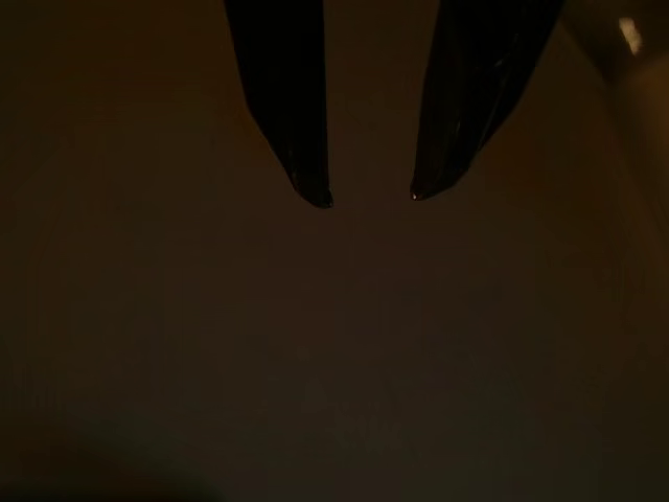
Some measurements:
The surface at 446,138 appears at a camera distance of 0.083m.
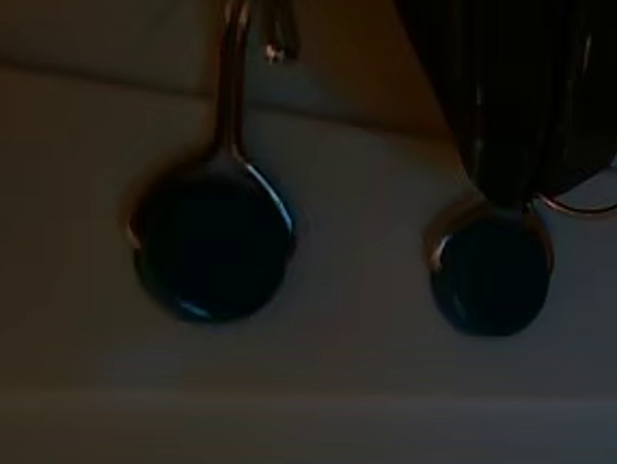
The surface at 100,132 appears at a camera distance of 0.101m.
